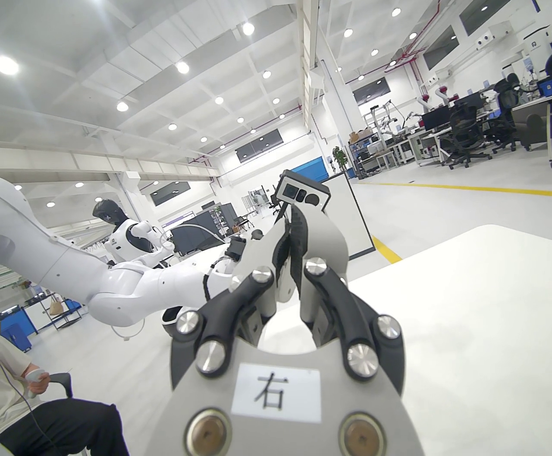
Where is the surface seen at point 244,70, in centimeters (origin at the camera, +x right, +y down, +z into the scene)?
(-77.2, -351.0, 481.8)

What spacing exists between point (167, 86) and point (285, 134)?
3592 millimetres

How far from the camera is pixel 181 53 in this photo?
3548 millimetres

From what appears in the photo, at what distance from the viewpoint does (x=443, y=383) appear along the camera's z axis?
0.717ft

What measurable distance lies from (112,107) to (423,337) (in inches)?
228.99

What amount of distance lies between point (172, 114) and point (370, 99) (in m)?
5.97

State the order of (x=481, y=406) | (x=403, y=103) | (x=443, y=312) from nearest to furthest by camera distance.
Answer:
(x=481, y=406), (x=443, y=312), (x=403, y=103)

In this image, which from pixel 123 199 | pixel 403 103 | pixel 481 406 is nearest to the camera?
pixel 481 406

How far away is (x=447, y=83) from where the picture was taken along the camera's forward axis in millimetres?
6017

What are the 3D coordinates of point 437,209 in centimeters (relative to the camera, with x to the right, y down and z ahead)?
(187.8, -7.8, 234.0)

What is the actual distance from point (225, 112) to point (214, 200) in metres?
2.65

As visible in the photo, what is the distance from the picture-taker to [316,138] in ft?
21.49

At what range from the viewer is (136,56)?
324.9cm

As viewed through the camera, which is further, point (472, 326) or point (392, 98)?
point (392, 98)

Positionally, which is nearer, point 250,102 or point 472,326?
point 472,326

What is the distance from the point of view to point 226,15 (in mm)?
3228

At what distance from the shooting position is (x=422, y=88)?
634.8 cm

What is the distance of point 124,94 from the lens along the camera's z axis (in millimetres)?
3811

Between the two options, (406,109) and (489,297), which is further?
(406,109)

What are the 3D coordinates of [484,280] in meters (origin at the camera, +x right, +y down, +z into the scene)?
(0.350, 0.108, 0.320)

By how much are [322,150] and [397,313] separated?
6.73m

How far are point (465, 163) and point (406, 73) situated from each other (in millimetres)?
4941

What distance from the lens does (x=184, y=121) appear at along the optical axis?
5530 mm
